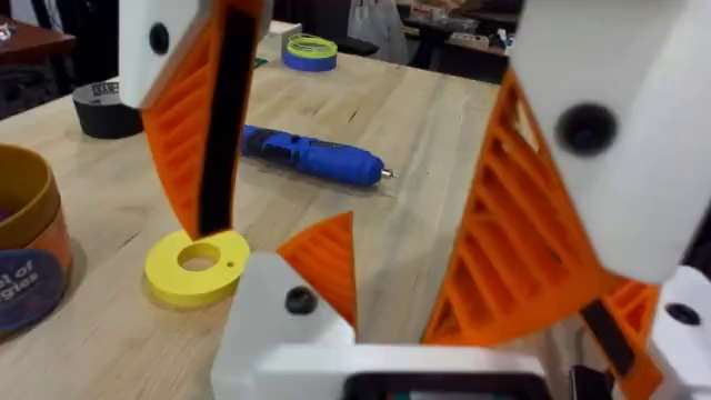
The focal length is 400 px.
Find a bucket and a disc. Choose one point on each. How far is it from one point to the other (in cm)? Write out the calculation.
Bucket: pixel (28, 261), depth ≈ 27.7 cm
Disc: pixel (198, 265), depth ≈ 37.3 cm
Difference in the image plane ≈ 8.1 cm
Depth difference = 37.3 − 27.7 = 9.6 cm
Straight-line distance = √(difference in the image plane² + depth difference²) = √(8.1² + 9.6²) = 12.6 cm
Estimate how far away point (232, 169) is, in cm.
18.0
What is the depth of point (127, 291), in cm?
34.3
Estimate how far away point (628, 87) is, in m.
0.090
